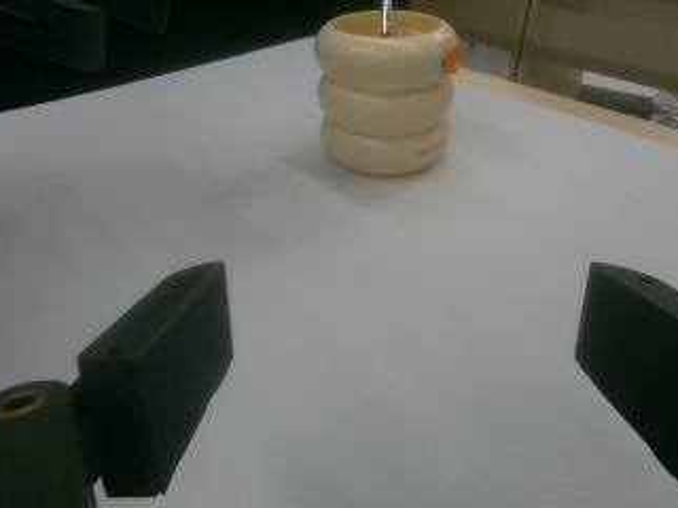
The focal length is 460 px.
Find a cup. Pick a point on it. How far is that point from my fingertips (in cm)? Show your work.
Where the fingertips would meet: at (397, 289), depth ≈ 11.2 cm
Cup: at (386, 89), depth ≈ 30.4 cm
Ahead = object depth - fingertip depth = 30.4 - 11.2 = 19.2 cm
Right of the fingertips ≈ 0.8 cm
Down from the fingertips ≈ -11.8 cm
Distance = √(ahead² + right² + down²) = √(19.2² + 0.8² + (-11.8)²) = 22.6 cm
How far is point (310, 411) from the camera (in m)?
0.20
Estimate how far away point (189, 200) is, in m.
0.33
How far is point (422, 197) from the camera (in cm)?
32.9
